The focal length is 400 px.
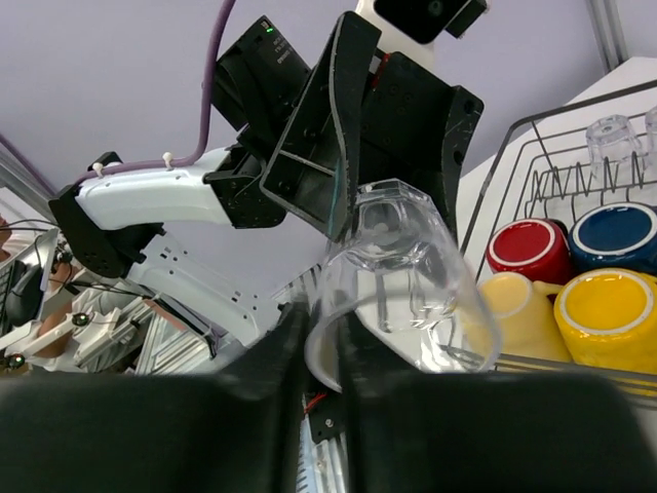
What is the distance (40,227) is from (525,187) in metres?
0.859

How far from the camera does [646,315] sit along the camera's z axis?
314 millimetres

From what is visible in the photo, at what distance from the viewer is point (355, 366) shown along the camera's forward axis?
8.4 centimetres

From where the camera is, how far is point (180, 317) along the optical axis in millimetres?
896

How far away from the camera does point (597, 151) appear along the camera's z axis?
20.54 inches

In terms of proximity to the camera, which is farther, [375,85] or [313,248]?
[313,248]

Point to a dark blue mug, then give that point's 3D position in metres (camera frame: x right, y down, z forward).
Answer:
(616, 234), at (0.279, -0.012, 0.382)

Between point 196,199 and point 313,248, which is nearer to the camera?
point 196,199

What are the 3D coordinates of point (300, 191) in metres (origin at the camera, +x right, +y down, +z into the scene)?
(-0.013, -0.027, 0.193)

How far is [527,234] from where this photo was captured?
447mm

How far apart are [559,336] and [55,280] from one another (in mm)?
847

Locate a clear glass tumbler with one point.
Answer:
(406,277)

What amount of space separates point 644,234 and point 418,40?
294mm

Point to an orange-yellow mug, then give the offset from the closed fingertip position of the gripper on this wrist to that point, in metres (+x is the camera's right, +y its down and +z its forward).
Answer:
[612,313], offset (0.242, 0.035, 0.185)

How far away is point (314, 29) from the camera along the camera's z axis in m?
0.677

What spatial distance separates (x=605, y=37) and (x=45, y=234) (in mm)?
1101

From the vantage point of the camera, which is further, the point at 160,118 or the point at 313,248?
the point at 313,248

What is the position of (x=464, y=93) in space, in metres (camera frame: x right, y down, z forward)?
(0.076, -0.084, 0.219)

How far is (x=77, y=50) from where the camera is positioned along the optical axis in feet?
2.078

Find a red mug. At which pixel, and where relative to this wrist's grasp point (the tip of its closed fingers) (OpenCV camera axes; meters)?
(530, 249), offset (0.222, -0.019, 0.281)

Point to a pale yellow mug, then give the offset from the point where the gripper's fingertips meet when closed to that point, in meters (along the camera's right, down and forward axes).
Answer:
[512, 309], offset (0.175, 0.037, 0.223)

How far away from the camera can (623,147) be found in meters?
0.505

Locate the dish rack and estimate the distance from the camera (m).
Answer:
[518,169], 0.705 m
